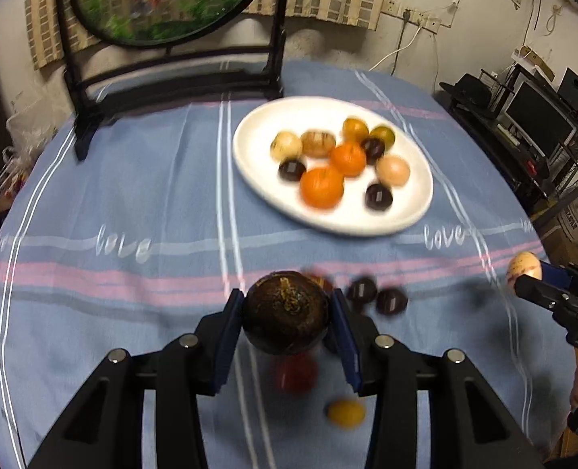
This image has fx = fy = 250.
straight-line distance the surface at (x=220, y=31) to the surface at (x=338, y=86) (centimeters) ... 67
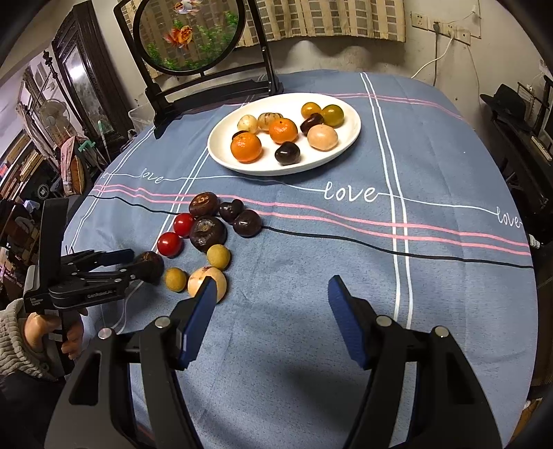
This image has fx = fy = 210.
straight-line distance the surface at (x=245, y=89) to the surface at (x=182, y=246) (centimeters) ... 41
